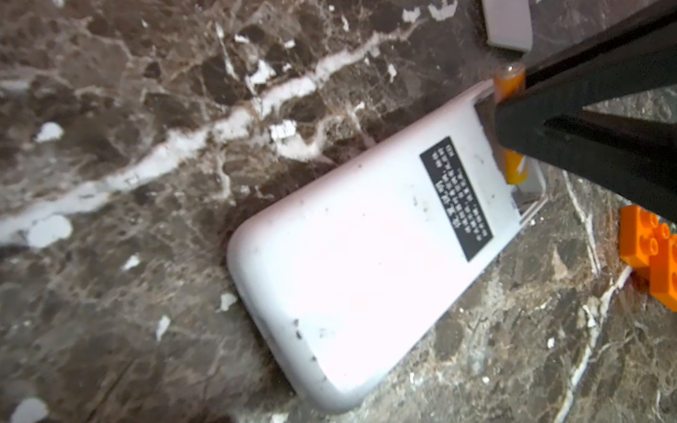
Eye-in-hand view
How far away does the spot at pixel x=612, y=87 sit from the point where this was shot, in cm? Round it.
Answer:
Its depth is about 11 centimeters.
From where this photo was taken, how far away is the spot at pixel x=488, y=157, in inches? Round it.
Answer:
Roughly 6 inches from the viewpoint.
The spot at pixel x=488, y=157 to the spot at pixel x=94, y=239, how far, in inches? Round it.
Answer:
~5 inches
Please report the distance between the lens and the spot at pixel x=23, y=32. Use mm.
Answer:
Maybe 90 millimeters.
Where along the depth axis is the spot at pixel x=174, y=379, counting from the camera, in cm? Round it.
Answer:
Somewhere near 9 centimeters.
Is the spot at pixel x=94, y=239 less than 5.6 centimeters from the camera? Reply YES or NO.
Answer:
NO.
